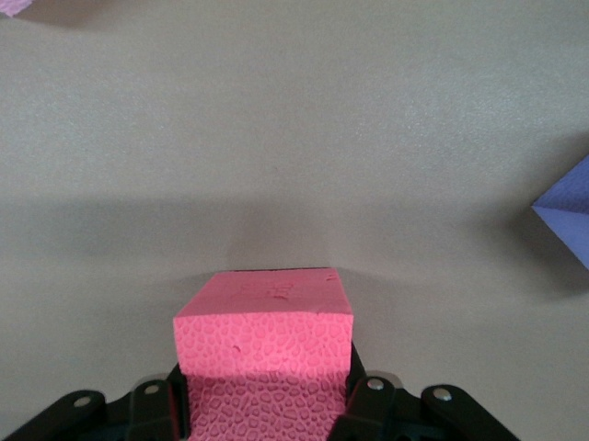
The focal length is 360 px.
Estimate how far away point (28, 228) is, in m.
0.183
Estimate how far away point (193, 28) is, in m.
0.168
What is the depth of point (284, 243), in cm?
18.2
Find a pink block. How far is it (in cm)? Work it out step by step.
Location: (264, 335)
Endpoints: (178, 354), (350, 354)
Size in the image = 350 - 178 = 172 px
Real size ≈ 5.8 cm
Distance = focal length * real size / size in the image = 360 * 5.8 / 172 = 12.1 cm
